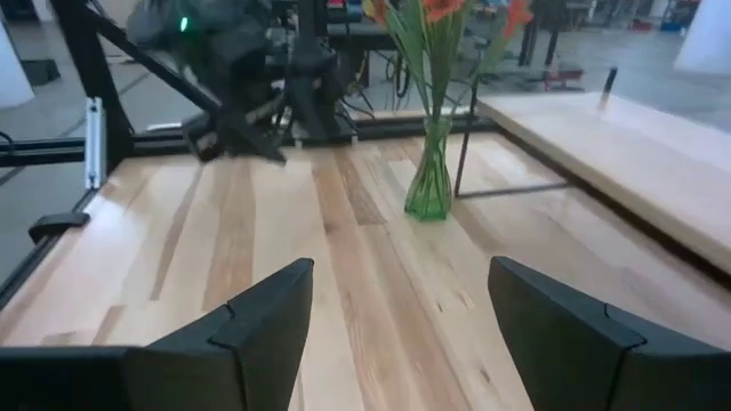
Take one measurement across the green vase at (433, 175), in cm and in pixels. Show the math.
Real span: about 13.5 cm
Edge pixels: (425, 219), (445, 117)
Span in pixels = sqrt((445 - 425)^2 + (219 - 117)^2) = 104 px
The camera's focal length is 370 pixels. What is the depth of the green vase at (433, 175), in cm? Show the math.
Distance from the camera = focal length * real span / span in pixels = 370 * 13.5 / 104 = 48.0 cm
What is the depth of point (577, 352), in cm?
6.9
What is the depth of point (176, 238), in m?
0.46
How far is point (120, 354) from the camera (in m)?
0.04
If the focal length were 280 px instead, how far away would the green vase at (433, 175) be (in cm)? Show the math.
Distance from the camera = focal length * real span / span in pixels = 280 * 13.5 / 104 = 36.3 cm
